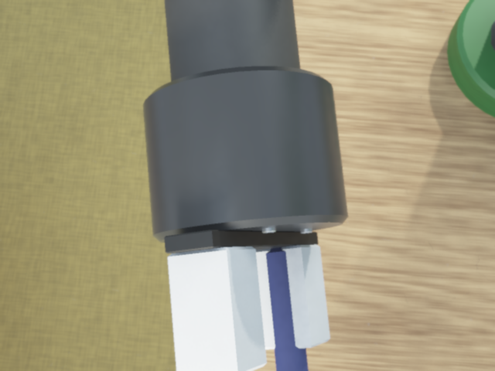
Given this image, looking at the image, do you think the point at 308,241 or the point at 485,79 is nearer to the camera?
the point at 308,241

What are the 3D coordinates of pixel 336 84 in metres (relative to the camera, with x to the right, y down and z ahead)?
(0.080, -0.090, 0.571)

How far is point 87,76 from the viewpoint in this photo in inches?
55.56

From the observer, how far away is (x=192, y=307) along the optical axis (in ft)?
0.703

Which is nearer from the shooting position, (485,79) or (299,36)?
(485,79)

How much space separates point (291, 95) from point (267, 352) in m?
0.324

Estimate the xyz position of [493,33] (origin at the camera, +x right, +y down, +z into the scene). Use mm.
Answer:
(209, -129, 541)

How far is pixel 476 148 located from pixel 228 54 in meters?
0.382

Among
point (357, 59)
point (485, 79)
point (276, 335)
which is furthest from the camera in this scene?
point (357, 59)

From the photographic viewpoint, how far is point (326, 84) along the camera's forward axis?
0.240 m

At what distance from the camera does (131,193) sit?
1.335m

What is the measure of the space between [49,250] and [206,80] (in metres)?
1.158

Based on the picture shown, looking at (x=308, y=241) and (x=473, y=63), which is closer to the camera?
(x=308, y=241)

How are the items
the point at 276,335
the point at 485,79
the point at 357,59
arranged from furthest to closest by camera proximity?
the point at 357,59
the point at 485,79
the point at 276,335

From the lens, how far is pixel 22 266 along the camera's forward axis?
1290 mm

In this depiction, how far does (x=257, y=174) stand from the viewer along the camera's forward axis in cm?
21.6

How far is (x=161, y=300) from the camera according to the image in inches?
50.11

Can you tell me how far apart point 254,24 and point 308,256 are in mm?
98

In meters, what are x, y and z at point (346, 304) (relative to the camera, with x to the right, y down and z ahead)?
(0.080, 0.096, 0.516)

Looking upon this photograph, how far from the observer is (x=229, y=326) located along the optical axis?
0.680 ft

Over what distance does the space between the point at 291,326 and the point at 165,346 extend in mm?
1034

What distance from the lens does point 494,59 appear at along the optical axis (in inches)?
21.30

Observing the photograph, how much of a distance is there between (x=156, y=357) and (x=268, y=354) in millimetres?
788
